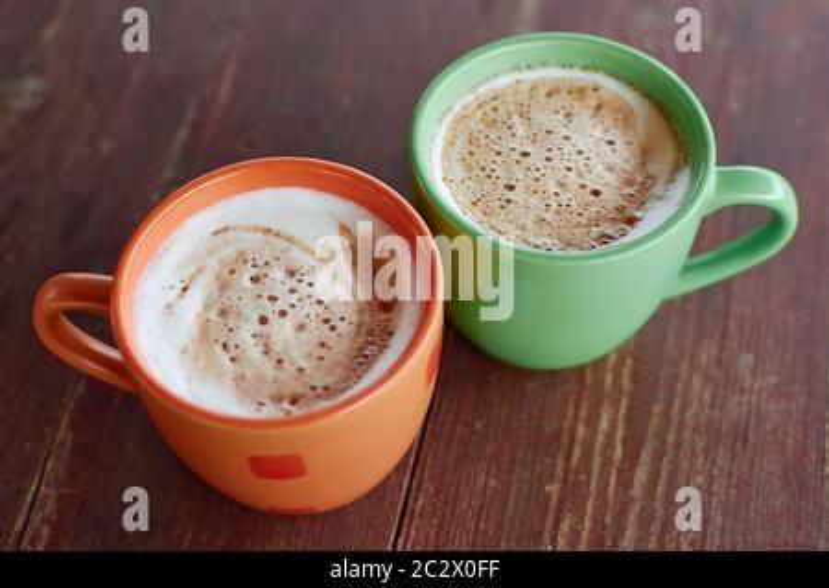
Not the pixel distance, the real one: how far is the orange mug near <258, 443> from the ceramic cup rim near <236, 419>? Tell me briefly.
About 0.9 cm apart.
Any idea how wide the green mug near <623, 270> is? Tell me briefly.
Something like 9.8 cm.
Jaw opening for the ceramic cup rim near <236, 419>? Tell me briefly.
Somewhere near 9.1 cm.
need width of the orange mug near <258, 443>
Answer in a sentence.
It's about 9.6 cm across.
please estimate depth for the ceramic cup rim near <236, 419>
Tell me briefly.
Roughly 44.5 cm.
